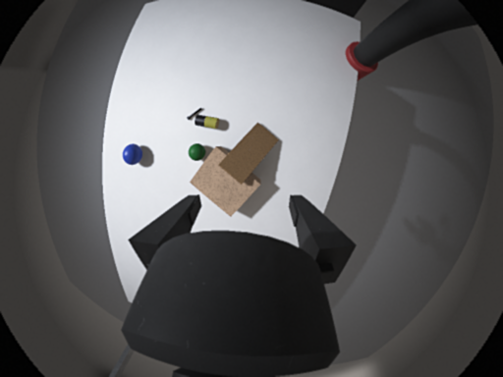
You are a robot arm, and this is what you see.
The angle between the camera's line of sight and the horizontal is 74 degrees.
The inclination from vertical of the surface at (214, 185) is 90 degrees.
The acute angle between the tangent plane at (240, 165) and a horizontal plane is 25 degrees.
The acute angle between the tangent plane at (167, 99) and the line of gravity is 90 degrees.
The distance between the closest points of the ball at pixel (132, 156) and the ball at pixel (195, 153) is 5.5 inches.
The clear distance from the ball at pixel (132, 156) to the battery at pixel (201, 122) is 6.4 inches.
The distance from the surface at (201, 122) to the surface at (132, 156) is 7.7 inches.
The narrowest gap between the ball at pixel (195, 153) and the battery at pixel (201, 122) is 1.5 inches.
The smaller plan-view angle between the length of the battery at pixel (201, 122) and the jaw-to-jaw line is 14 degrees.
